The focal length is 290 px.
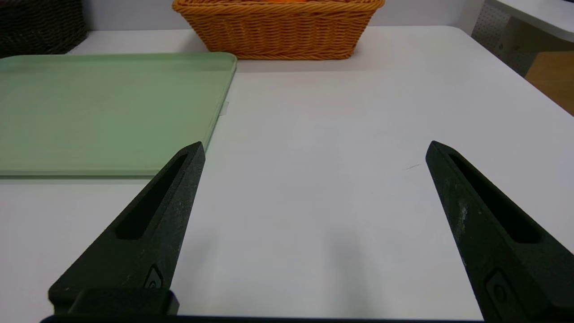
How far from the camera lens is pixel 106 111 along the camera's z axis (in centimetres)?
34.6

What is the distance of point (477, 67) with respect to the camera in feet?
1.383

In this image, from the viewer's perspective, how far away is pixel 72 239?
217 mm

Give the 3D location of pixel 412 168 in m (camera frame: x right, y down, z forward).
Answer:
(0.113, 0.005, 0.267)

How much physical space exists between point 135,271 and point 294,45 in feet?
1.378

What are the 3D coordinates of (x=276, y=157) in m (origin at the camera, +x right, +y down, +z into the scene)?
(-0.013, -0.005, 0.283)

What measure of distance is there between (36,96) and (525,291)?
51.0 centimetres

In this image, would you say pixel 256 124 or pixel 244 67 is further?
pixel 244 67

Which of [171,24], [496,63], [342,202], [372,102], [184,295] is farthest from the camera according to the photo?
[171,24]

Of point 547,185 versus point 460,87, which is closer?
point 547,185

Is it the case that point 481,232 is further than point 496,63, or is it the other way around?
point 496,63

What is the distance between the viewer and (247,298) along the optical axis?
18.3 cm

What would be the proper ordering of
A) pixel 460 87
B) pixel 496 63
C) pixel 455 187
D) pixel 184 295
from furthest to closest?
1. pixel 496 63
2. pixel 460 87
3. pixel 184 295
4. pixel 455 187

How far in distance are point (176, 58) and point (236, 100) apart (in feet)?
0.546

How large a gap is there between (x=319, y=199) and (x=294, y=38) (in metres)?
0.277

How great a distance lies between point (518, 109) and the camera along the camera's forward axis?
0.338m

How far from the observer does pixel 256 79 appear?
406mm

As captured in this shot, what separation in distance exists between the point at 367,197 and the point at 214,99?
0.227 meters

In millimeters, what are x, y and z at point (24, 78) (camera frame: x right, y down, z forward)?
(-382, -122, 417)

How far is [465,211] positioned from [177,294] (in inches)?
6.83

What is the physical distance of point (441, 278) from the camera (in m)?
0.190

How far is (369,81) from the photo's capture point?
39.6 centimetres

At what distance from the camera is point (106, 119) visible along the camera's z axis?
0.334 metres
